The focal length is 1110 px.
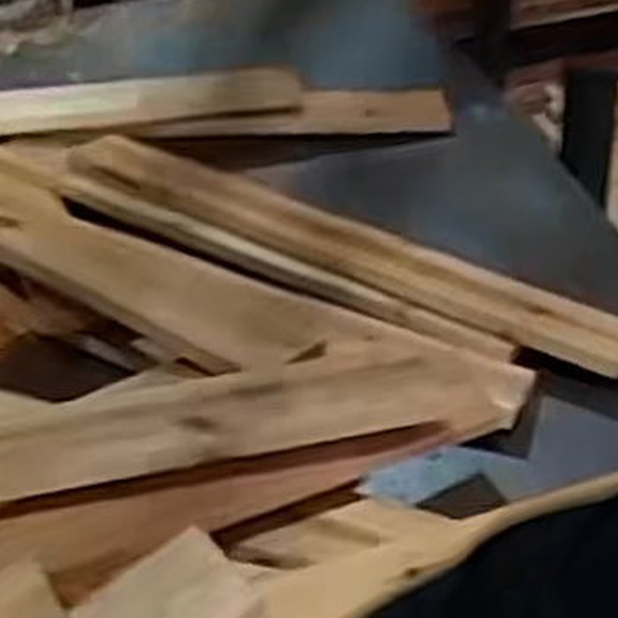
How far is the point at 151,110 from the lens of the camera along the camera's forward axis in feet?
3.405

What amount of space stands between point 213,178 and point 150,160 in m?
0.068

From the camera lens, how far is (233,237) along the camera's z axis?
34.53 inches

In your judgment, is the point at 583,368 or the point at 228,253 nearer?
the point at 583,368

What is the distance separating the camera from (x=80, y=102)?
1037 mm

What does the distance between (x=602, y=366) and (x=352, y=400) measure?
22.4cm

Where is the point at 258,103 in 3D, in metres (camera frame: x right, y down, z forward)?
(-0.047, -0.191, 1.029)

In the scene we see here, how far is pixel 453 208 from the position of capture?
0.995 meters

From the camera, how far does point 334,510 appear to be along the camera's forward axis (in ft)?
2.149

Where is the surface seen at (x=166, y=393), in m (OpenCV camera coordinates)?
(-0.079, 0.046, 0.627)

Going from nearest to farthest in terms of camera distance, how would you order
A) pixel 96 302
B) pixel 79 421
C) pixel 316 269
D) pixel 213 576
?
pixel 213 576 < pixel 79 421 < pixel 96 302 < pixel 316 269

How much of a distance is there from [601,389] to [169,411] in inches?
11.94

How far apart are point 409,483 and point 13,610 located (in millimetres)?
267

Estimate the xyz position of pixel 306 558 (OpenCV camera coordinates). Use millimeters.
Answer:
(-1, 140, 636)

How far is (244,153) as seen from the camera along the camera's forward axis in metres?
1.013

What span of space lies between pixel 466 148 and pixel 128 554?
1.869ft

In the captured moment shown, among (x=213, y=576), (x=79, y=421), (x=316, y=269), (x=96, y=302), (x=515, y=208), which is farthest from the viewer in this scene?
(x=515, y=208)

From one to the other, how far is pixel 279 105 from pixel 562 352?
0.403m

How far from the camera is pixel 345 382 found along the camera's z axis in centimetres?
62.6

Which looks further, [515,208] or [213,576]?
[515,208]

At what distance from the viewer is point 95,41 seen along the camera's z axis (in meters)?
1.303

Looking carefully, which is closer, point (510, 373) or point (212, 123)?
point (510, 373)

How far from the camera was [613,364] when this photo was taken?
750mm
